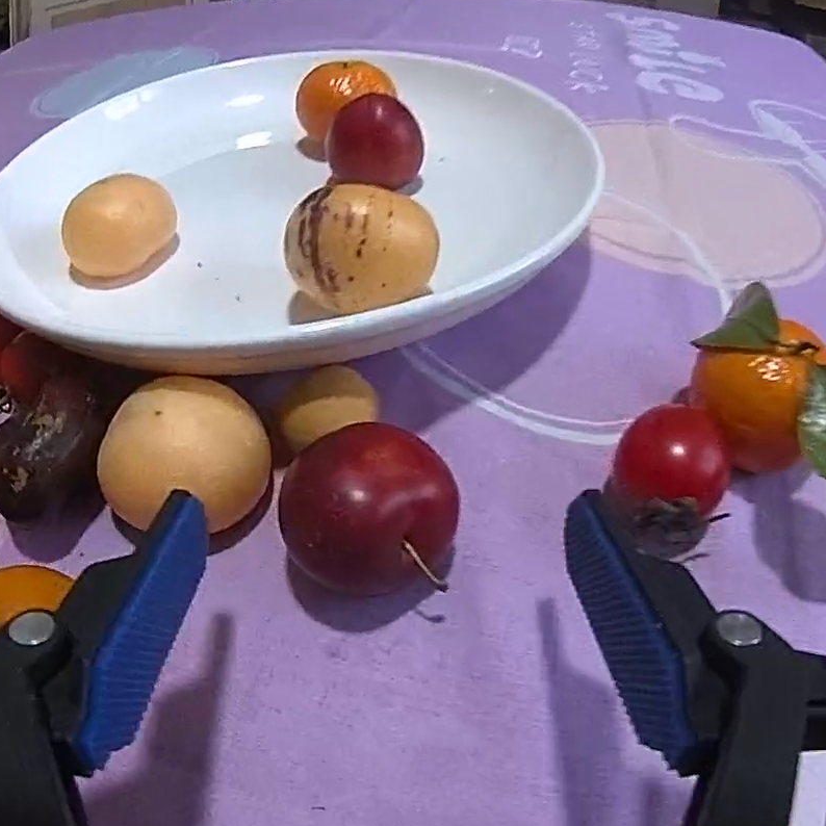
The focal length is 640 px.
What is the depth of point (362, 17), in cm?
54.4
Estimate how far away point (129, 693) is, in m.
0.070
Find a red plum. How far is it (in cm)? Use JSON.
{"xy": [368, 505], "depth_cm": 13.0}
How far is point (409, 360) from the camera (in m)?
0.208
